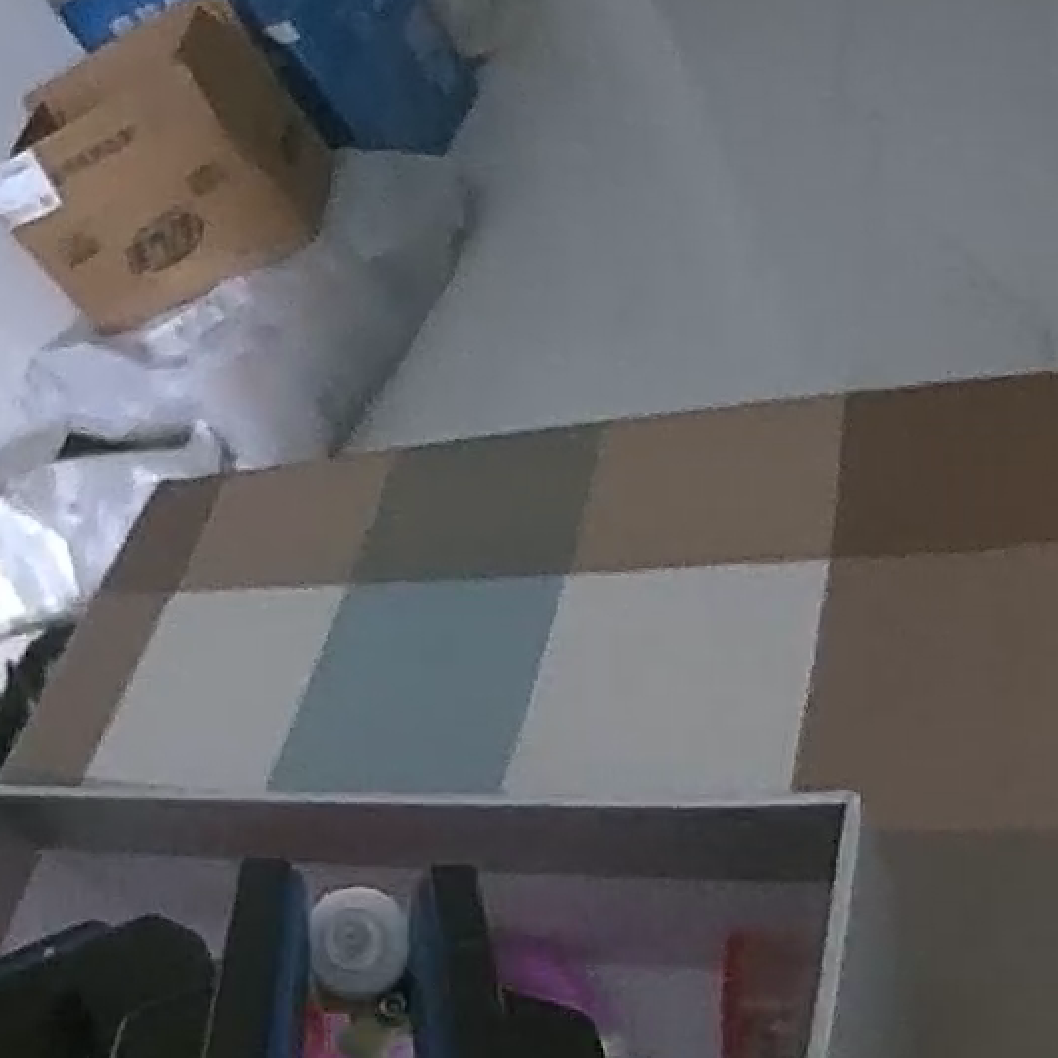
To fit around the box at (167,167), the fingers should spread 289 millimeters.
